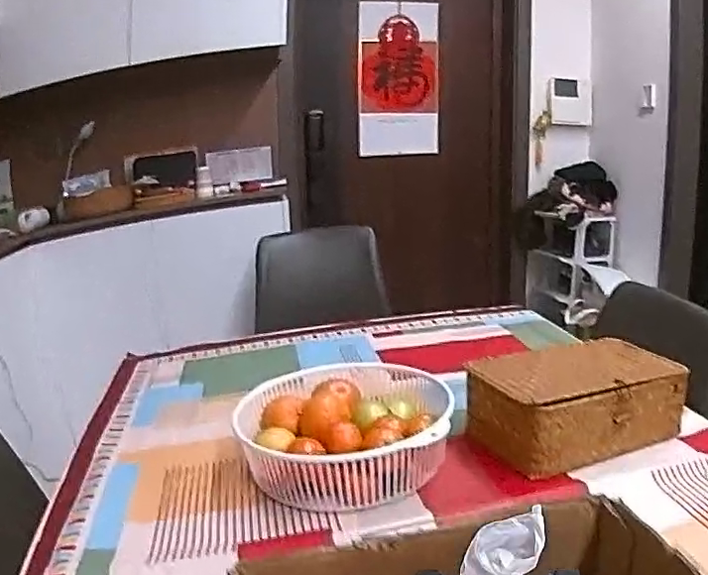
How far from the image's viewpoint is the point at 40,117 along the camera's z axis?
2.079 metres

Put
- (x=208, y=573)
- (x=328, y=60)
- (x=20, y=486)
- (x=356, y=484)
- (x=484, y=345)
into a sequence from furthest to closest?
(x=328, y=60), (x=484, y=345), (x=20, y=486), (x=356, y=484), (x=208, y=573)

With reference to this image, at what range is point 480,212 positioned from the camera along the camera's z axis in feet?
8.735

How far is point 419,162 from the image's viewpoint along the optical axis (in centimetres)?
257.3

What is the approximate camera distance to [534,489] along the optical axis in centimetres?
60.9

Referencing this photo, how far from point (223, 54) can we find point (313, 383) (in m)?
1.566

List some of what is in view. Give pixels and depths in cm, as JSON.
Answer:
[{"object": "table", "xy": [185, 523], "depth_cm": 61.1}]

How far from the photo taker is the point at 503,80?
2.478 metres

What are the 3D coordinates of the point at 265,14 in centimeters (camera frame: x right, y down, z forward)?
(-33.0, -91.1, 187.6)

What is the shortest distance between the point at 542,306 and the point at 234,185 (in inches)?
52.85

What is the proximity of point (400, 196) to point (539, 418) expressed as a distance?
205.4 centimetres

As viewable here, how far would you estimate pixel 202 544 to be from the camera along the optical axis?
568 millimetres

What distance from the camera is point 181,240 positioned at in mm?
2005

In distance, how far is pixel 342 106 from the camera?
8.109 ft

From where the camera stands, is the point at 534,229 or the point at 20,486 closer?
the point at 20,486

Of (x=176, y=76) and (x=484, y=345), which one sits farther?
(x=176, y=76)

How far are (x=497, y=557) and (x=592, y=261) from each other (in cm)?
232.5

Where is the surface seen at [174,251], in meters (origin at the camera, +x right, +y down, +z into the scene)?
(-0.609, -0.142, 2.009)
